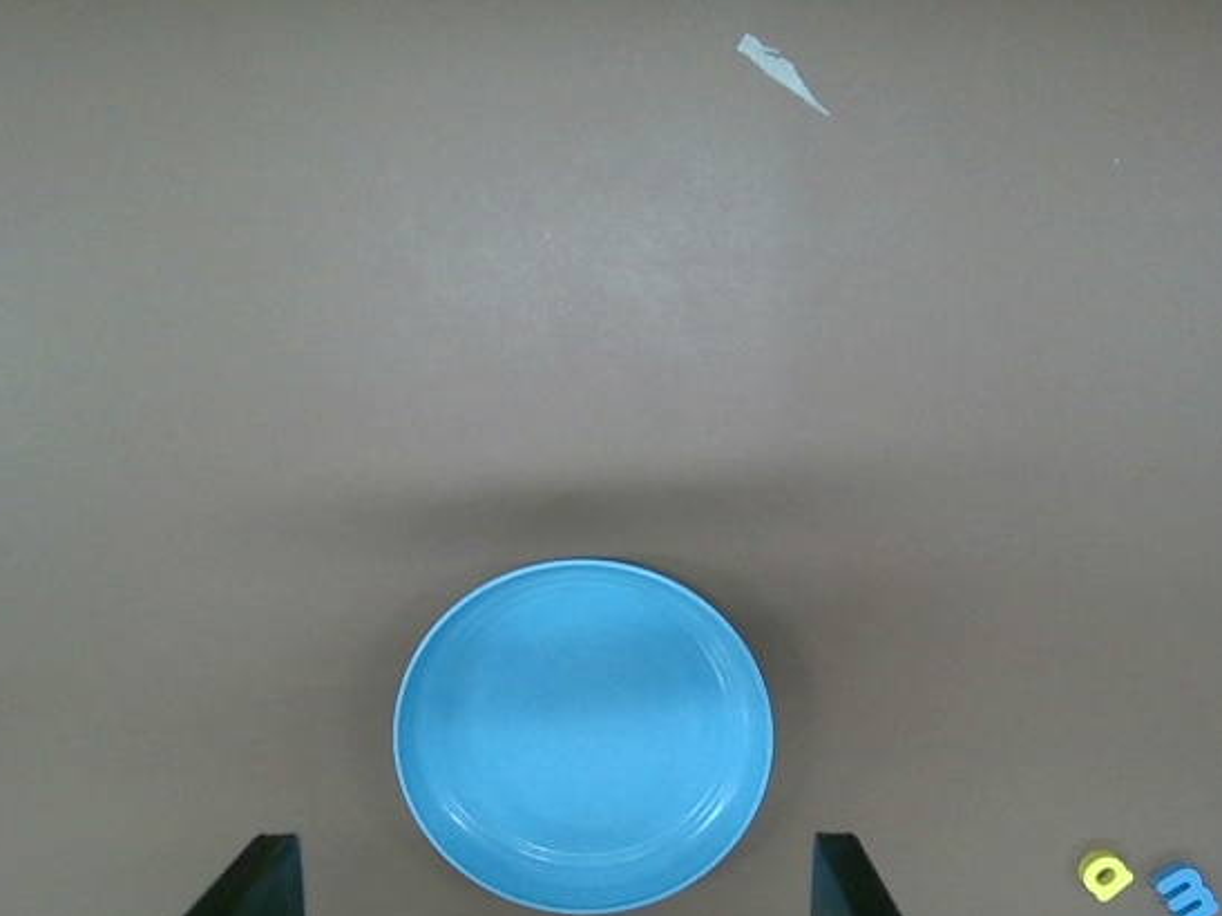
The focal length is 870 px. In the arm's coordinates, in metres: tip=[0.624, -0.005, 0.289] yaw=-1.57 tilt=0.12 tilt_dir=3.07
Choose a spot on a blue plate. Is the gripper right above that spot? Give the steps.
Blue plate: at (586, 711)
Going straight down, the gripper lands at: (599, 527)
Error right in the picture: about -0.009 m
Error up in the picture: about -0.099 m
Picture right, in the arm's axes = (cos(yaw), sin(yaw)) = (cos(-1.57), sin(-1.57)) = (0.001, -1.000)
Picture up, in the arm's axes = (-sin(yaw), cos(yaw)) = (1.000, 0.001)
Move = error right * picture right + error up * picture up = -0.009 * (0.001, -1.000) + (-0.099) * (1.000, 0.001) = (-0.099, 0.009) m
Goal = tip + move = (0.624, -0.005) + (-0.099, 0.009) = (0.525, 0.004) m
Length of the move = sqrt((-0.099)^2 + 0.009^2) = 0.099 m
Lined up (within 0.02 m)? 0.099 >= 0.02, so no
